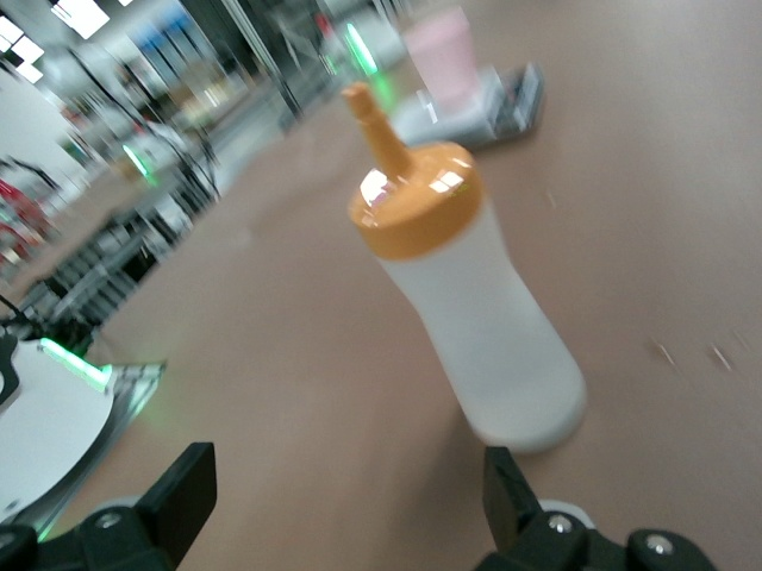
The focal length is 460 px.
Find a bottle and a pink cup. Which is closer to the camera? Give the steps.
Bottle: at (422, 211), depth ≈ 14.0 cm
Pink cup: at (441, 46), depth ≈ 52.2 cm
Comparison: 14.0 < 52.2
Closer: bottle
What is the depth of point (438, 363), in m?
0.326
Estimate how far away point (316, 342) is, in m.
0.413
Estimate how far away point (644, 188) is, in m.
0.354
